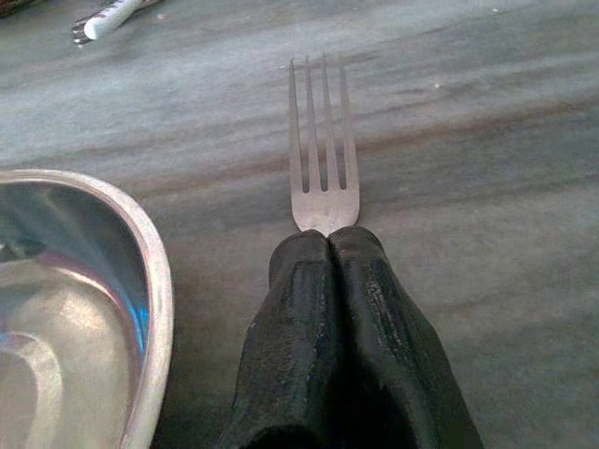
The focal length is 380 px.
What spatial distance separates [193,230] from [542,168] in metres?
0.11

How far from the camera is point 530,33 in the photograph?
17.3cm

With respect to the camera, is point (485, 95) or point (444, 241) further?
point (485, 95)

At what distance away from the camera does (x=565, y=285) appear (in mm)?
91

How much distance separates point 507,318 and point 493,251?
2.0 cm

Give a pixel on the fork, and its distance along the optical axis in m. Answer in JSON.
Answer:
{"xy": [326, 206], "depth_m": 0.121}

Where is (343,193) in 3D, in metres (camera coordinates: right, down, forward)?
(0.015, -0.008, 0.124)

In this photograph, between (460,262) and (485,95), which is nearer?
(460,262)

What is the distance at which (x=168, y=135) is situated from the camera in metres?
0.17

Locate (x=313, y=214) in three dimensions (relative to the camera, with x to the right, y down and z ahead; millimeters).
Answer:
(5, -1, 120)

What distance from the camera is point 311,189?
0.13 m

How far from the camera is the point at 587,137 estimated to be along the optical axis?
122 millimetres

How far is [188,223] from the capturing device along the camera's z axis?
0.13 meters

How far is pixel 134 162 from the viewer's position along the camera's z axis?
0.513 feet

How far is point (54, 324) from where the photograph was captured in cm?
11.5

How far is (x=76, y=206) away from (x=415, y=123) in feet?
0.38

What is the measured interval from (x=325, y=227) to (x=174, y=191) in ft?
0.20

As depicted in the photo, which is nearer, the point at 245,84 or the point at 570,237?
the point at 570,237
